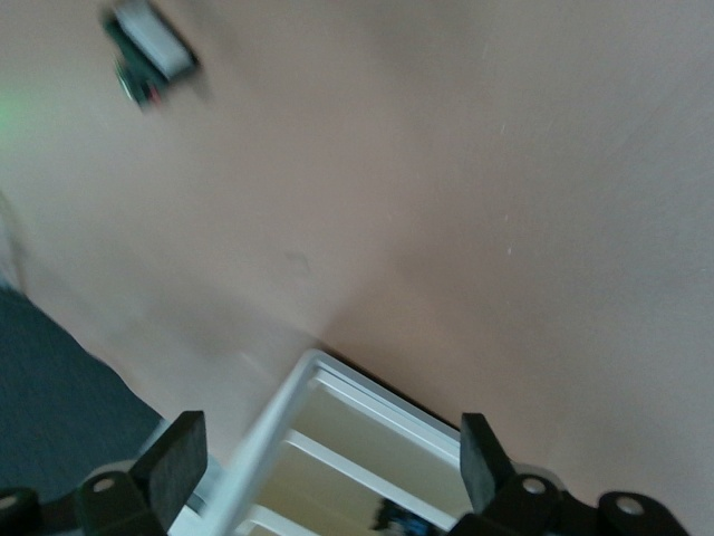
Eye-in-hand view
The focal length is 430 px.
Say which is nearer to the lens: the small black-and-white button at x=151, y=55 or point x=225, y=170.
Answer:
The small black-and-white button at x=151, y=55 sits closer.
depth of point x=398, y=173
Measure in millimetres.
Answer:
It's about 285 millimetres away.
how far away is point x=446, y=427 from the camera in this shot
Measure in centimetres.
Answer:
Close to 44.1 centimetres.
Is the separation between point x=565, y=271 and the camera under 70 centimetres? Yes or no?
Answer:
Yes
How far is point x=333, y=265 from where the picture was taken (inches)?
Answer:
Maybe 14.2 inches.
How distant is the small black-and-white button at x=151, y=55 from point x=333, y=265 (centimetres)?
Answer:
Just about 19.2 centimetres.
